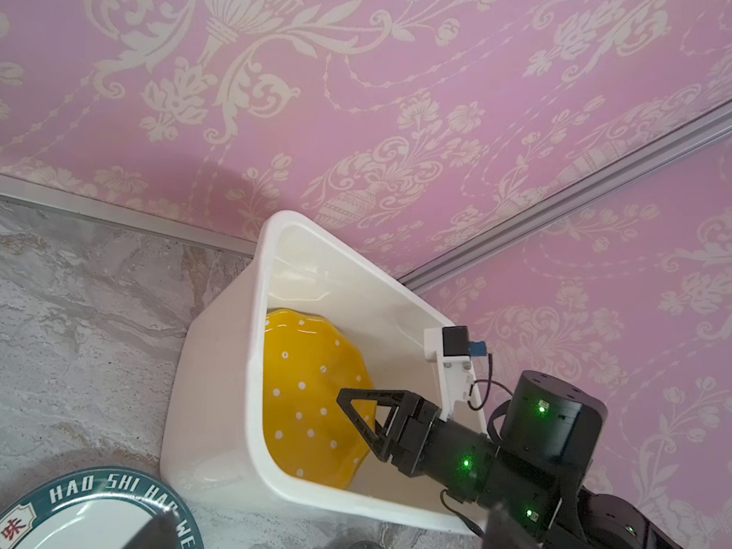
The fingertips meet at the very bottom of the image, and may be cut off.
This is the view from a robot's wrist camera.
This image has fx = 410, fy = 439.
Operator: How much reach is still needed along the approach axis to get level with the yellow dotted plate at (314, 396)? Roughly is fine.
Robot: 31 cm
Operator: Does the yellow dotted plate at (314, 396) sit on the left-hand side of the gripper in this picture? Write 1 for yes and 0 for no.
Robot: 1
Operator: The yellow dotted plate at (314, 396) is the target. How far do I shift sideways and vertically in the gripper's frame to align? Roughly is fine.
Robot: 2 cm to the left, 22 cm down
